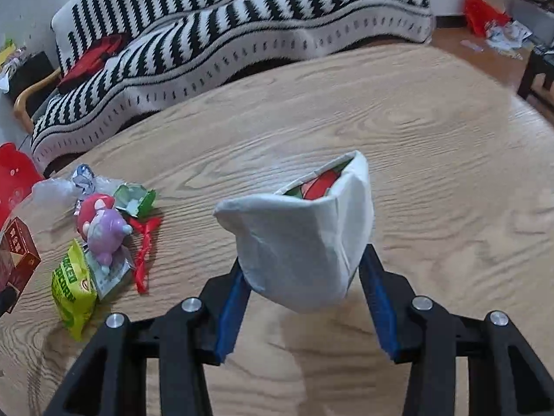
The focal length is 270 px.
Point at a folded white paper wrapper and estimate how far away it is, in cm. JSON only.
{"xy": [306, 242], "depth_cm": 8.9}
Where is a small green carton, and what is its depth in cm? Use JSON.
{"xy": [134, 201], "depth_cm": 25.8}
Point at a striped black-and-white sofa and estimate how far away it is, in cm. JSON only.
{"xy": [241, 2], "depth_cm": 74.2}
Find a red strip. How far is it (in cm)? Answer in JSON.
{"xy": [145, 251], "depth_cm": 22.3}
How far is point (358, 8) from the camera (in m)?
0.685
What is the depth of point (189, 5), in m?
0.910
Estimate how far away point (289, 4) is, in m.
0.665
